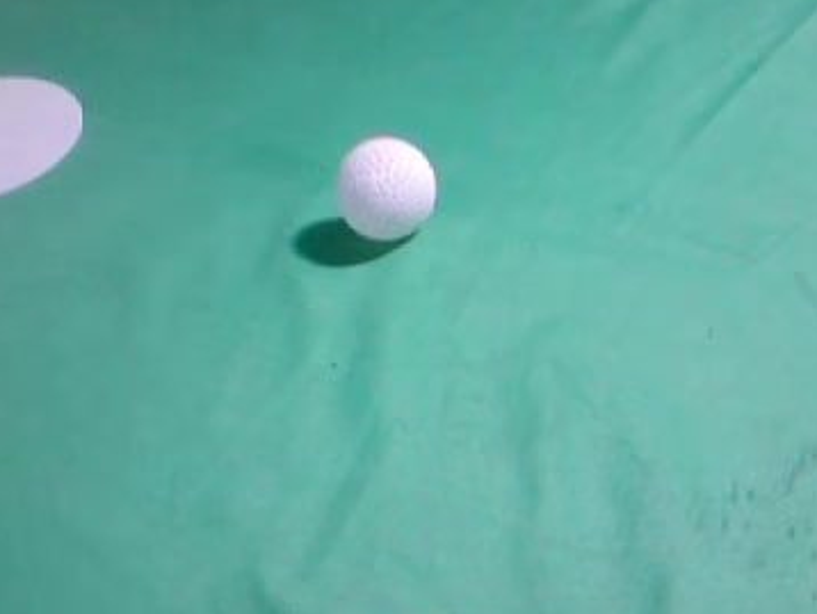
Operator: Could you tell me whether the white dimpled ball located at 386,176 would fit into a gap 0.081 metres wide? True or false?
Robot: true
